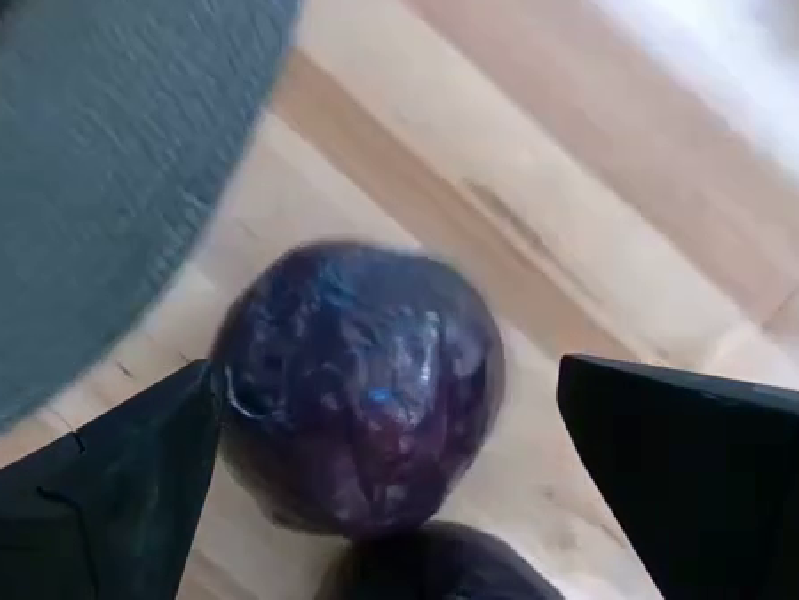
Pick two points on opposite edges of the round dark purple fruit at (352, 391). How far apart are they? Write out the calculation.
Real span: about 5.7 cm
Endpoints: (324, 533), (381, 248)
Span in the image = sqrt((381 - 324)^2 + (533 - 248)^2) = 291 px
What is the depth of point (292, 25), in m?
0.152
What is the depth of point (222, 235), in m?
0.155
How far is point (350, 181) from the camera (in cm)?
15.5
